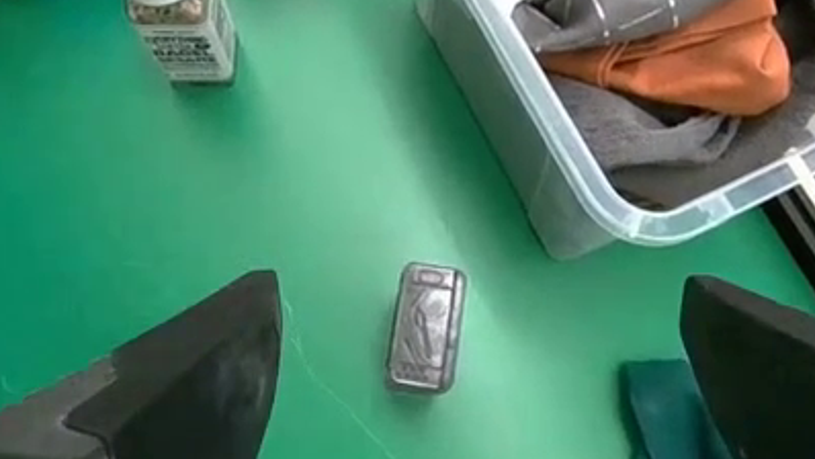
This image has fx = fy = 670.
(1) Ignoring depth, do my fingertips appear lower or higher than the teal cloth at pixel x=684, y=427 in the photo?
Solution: Higher
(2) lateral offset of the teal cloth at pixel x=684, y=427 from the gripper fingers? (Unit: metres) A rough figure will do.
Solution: Right: 0.13 metres
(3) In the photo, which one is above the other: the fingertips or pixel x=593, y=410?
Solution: The fingertips
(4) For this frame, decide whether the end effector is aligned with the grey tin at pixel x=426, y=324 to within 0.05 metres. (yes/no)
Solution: No
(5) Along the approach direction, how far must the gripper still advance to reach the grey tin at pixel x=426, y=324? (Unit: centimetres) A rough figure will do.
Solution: 17 centimetres
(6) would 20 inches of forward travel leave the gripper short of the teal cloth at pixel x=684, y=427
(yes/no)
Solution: No
